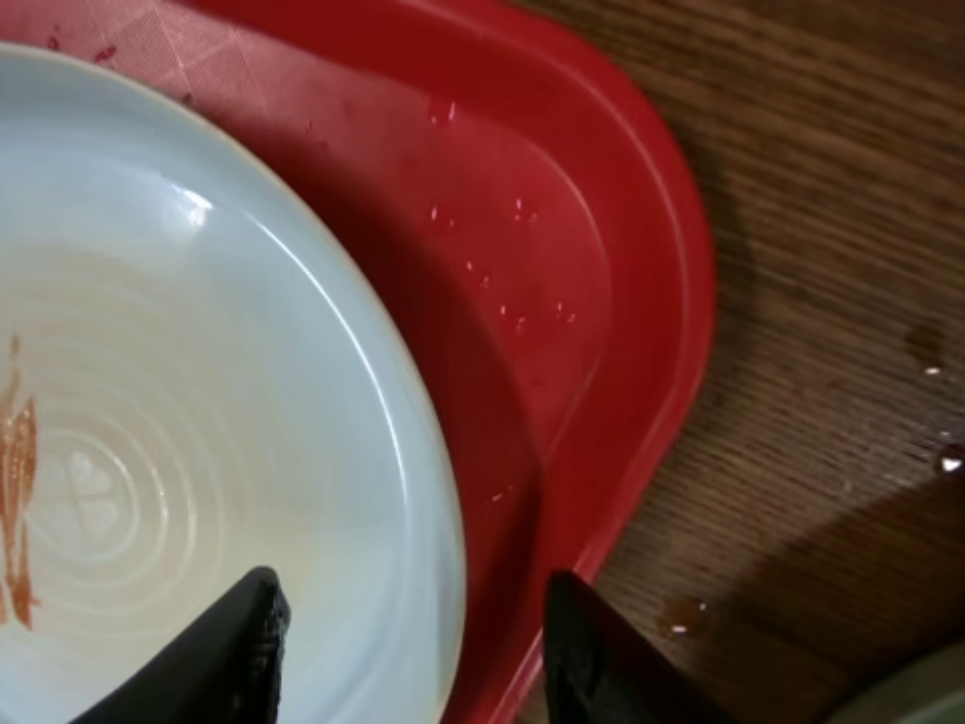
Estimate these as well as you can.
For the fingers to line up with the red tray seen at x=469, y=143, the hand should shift 10mm right.
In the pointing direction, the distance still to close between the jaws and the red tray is 49mm.
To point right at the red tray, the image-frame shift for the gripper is up.
